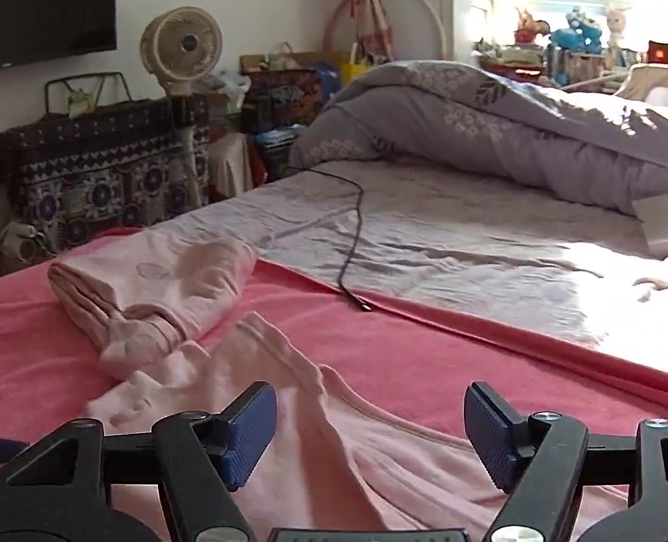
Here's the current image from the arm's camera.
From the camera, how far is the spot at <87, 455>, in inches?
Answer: 2.9 in.
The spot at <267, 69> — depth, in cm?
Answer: 216.8 cm.
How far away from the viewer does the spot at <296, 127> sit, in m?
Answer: 2.073 m.
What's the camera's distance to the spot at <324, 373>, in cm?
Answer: 38.3 cm.
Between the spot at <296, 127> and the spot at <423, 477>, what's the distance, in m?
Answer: 1.944 m.
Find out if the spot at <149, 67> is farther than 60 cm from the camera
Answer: Yes.
